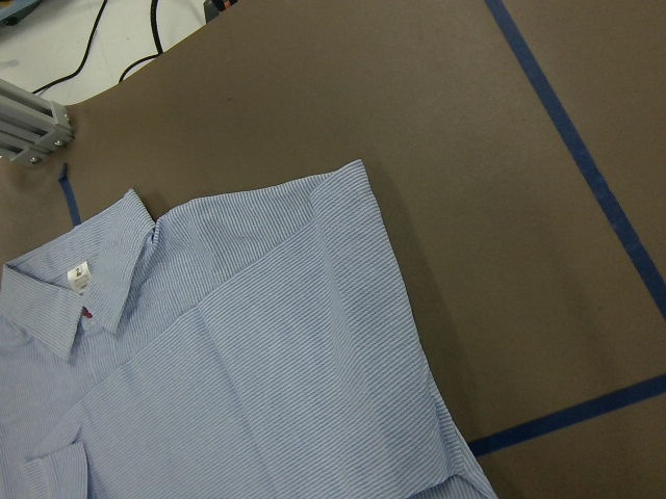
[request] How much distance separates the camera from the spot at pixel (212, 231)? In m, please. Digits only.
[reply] 0.395
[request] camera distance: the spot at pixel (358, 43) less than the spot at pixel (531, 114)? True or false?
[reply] False.
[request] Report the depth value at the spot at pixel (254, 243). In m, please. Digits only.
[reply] 0.382
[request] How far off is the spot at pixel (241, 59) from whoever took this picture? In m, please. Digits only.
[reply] 0.411
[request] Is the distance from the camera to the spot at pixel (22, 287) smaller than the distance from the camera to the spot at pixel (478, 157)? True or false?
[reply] False.
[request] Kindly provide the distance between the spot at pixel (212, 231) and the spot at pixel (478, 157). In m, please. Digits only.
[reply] 0.214
